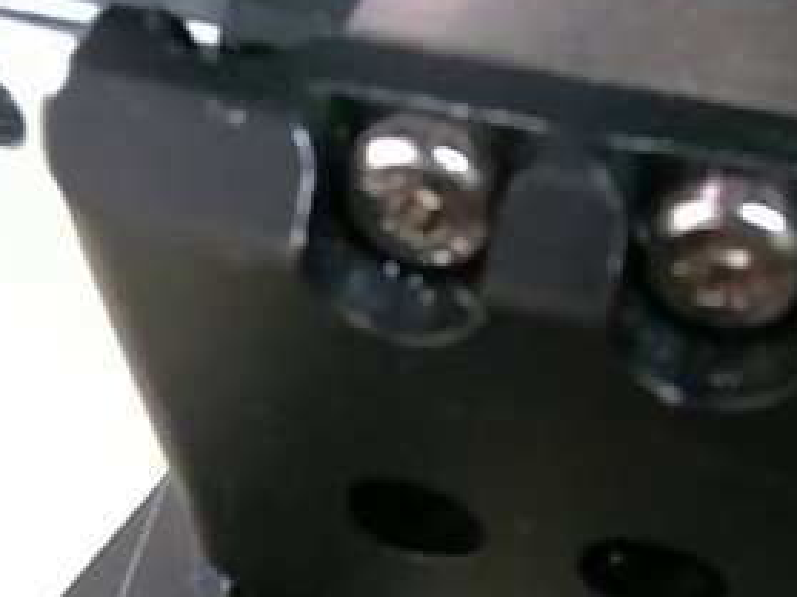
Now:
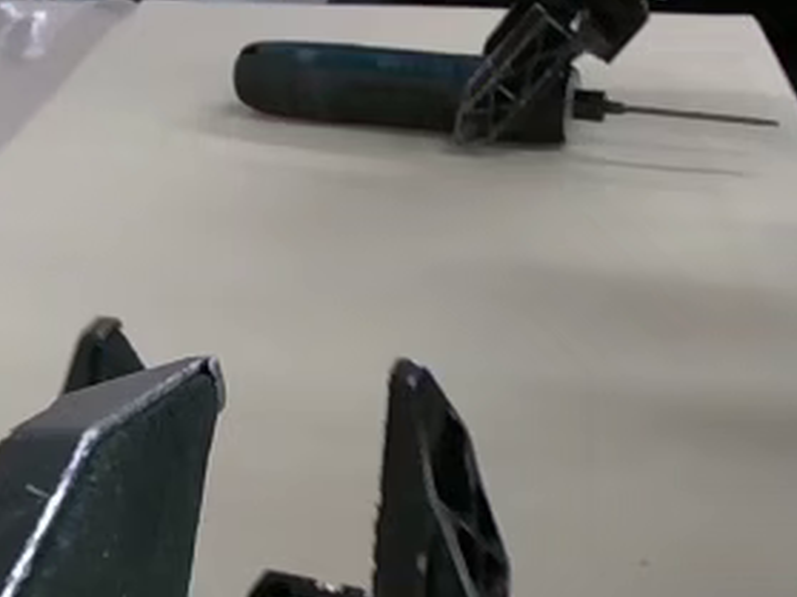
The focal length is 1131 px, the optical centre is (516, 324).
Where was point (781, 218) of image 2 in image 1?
out of view
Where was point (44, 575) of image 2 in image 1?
on the gripper
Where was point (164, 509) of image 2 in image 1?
on the gripper
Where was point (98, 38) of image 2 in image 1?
out of view
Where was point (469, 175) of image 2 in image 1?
out of view
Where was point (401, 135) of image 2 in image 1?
out of view
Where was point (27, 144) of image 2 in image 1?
out of view
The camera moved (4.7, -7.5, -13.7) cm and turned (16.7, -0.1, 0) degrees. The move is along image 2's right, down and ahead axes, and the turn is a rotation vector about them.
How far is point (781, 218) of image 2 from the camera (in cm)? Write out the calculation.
In image 1: out of view, so can't triangulate
Depth by eye ≈ 48.7 cm
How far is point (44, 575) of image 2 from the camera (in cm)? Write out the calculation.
In image 1: it moves with the camera, so can't triangulate
Depth by eye ≈ 6.6 cm
